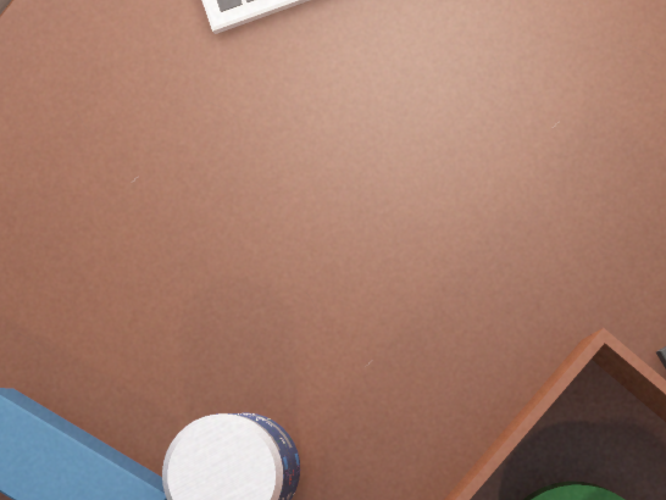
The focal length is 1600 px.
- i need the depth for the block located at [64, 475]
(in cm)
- about 102.2 centimeters
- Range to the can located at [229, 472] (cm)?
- about 96.4 centimeters
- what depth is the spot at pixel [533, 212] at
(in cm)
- about 107.4 centimeters
